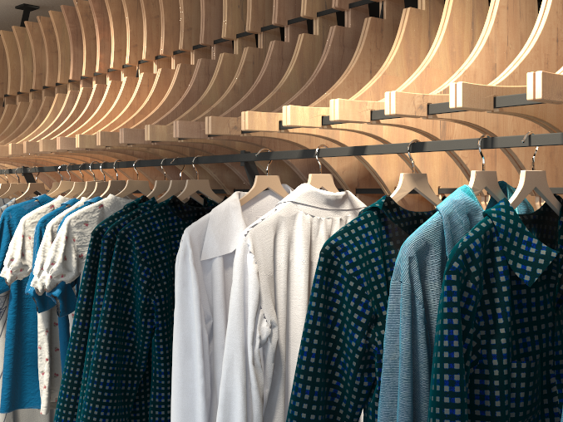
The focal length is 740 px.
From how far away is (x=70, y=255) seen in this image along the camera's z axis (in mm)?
2688

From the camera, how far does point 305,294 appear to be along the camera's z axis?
2.05 metres

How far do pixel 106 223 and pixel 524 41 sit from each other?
1.53m

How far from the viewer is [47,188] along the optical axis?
4.78 meters

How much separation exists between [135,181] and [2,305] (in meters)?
1.11

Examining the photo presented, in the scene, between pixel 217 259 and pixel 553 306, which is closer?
pixel 553 306

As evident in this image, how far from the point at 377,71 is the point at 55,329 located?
176 cm

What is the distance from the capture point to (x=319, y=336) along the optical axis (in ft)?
5.44

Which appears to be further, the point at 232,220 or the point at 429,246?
the point at 232,220

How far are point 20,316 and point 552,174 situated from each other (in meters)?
2.23

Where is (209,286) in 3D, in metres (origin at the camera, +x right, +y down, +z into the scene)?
(-0.21, 0.22, 2.17)

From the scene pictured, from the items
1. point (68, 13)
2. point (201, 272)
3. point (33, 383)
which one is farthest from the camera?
point (68, 13)

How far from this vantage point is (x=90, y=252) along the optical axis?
2.51 metres

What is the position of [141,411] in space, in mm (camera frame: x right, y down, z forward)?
(-480, 688, 2537)

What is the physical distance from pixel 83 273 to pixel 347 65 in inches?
51.2

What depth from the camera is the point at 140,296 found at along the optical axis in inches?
93.4

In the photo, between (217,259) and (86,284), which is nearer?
(217,259)

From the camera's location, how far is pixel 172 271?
2481mm

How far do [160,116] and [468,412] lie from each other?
2499 mm

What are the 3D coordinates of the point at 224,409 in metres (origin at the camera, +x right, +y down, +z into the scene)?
(-0.15, 0.51, 1.90)

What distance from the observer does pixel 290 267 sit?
2.05m

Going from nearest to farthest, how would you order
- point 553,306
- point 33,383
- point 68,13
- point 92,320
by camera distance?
1. point 553,306
2. point 92,320
3. point 33,383
4. point 68,13

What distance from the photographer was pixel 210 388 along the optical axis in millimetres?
2177
